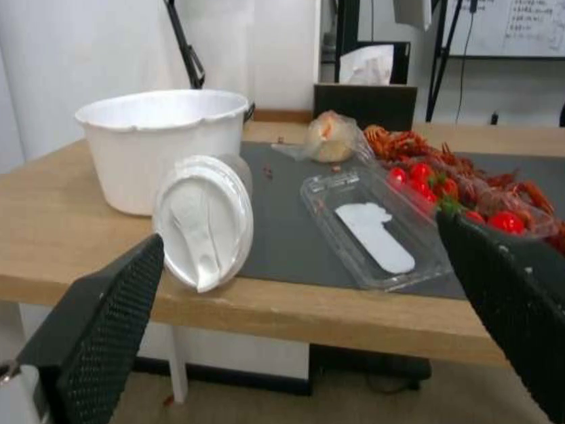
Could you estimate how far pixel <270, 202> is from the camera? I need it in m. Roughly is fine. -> 0.45 metres.
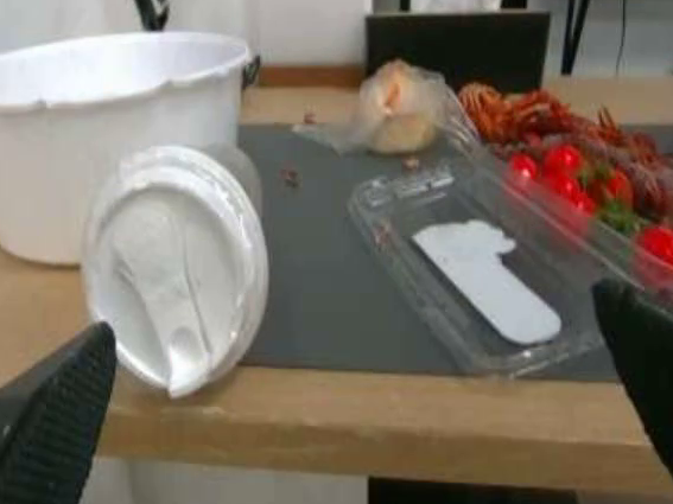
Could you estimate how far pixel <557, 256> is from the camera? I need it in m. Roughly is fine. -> 0.36 metres.
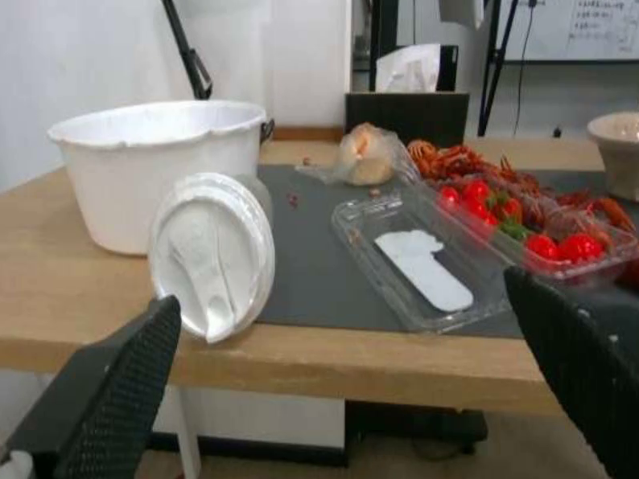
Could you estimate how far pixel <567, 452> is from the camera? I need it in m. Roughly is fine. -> 1.20 metres.
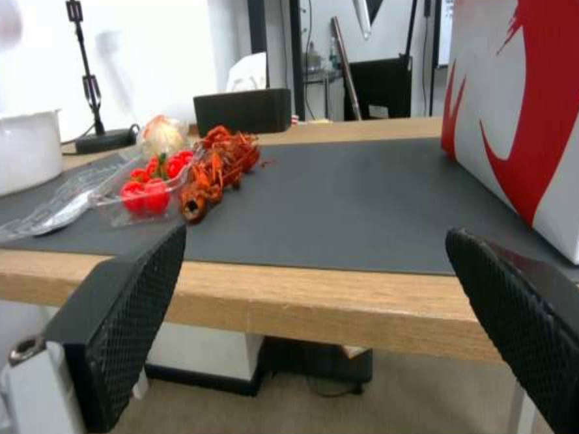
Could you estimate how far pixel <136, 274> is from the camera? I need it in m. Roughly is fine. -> 0.09 metres.
